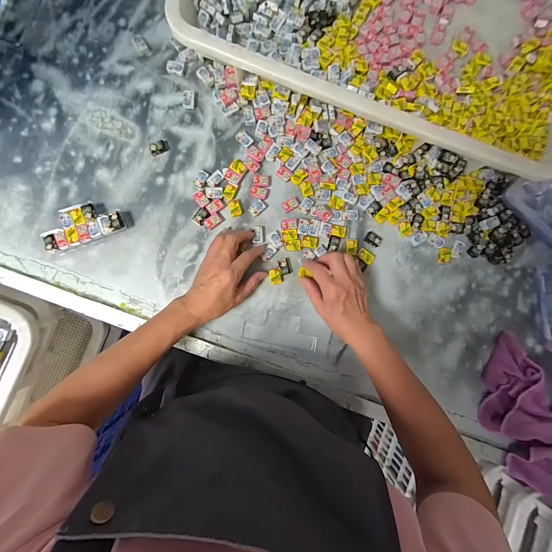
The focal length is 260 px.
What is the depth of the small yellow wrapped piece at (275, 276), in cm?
42.3
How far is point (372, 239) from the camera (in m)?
0.427
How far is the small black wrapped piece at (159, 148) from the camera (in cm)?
42.0
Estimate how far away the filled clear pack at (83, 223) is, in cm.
40.6
